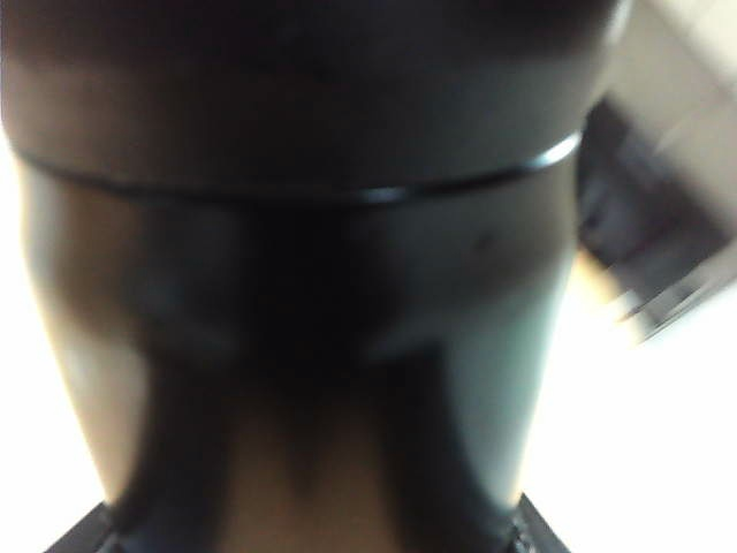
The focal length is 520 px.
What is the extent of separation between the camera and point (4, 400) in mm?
364

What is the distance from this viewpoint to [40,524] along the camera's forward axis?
32.7 cm

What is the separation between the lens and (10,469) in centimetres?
33.6

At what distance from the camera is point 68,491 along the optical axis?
1.160 feet
